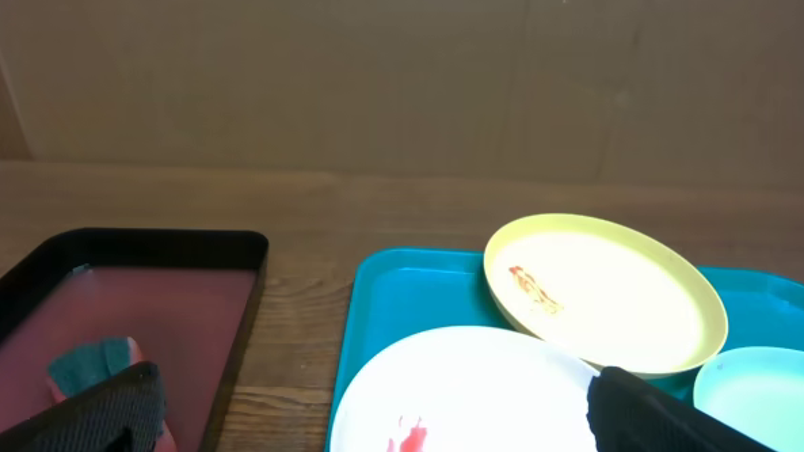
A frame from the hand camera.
Is the yellow-green plate at (595, 289) less than 0.88 meters away from the gripper tips or not? Answer yes or no.

yes

In a straight line, how far is the tray at (420, 288) from the fingertips (metres)?

0.302 meters

Horizontally speaking, is the white plate at (472, 391) right of the tool tip? Answer yes or no.

yes

How far does the arm still need to advance before the fingertips are even with the white plate at (472, 391) (metres)?

0.143 meters

What is the up/down distance the TCP must travel in the tool frame to align with the white plate at (472, 391) (metres)?

0.150 meters down

